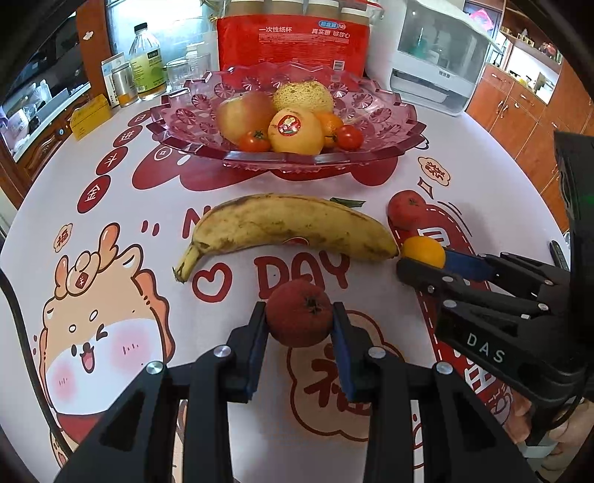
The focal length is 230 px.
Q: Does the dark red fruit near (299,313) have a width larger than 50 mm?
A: no
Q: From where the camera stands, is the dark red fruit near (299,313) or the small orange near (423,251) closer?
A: the dark red fruit
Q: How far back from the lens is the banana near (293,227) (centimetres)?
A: 14.8 cm
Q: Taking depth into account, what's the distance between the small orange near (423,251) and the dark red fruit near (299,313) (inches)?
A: 4.2 in
